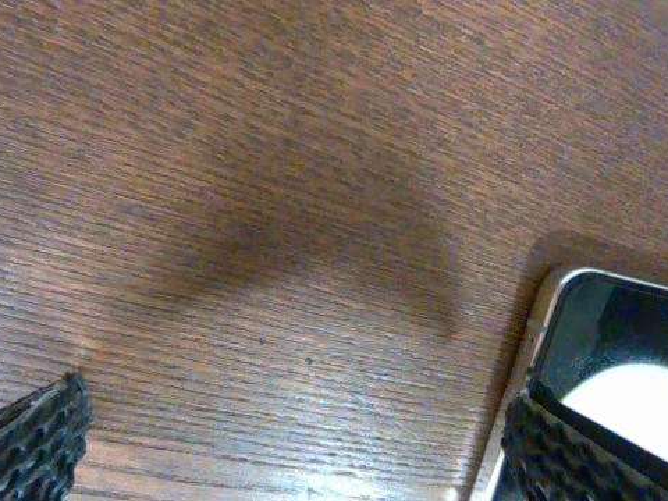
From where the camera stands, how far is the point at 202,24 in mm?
92

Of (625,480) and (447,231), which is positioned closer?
(625,480)

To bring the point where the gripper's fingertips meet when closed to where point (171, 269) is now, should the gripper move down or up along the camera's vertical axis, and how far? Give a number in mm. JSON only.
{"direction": "up", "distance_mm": 30}

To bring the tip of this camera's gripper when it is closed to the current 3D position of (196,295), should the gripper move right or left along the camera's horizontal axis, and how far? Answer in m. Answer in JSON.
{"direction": "left", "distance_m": 0.023}

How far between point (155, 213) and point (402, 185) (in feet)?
0.18

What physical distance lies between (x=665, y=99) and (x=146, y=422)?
0.503 feet

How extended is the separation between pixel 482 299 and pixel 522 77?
0.06 metres

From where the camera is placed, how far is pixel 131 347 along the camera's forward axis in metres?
0.10

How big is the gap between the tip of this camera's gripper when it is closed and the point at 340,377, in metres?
0.02

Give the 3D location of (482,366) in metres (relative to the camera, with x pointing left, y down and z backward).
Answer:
(-0.038, 0.030, -0.119)

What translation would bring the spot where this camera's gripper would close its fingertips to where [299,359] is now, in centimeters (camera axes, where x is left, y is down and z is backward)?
(0.1, -0.8, -1.2)

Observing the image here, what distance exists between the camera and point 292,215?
101 mm

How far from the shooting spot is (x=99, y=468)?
0.325 ft

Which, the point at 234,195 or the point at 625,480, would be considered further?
the point at 234,195

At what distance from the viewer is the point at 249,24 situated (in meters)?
0.10

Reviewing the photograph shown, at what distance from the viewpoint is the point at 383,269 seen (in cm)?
10.8

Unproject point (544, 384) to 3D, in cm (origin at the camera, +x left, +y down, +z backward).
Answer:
(-5.4, 3.5, -12.0)

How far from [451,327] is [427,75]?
0.200ft

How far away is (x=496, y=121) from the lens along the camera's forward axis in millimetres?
110

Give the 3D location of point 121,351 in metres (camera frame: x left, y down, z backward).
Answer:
(0.047, 0.022, -0.097)

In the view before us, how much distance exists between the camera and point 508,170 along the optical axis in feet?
0.37

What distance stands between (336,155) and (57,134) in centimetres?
5.8

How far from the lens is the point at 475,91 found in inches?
4.26

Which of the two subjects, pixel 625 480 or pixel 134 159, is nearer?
pixel 625 480
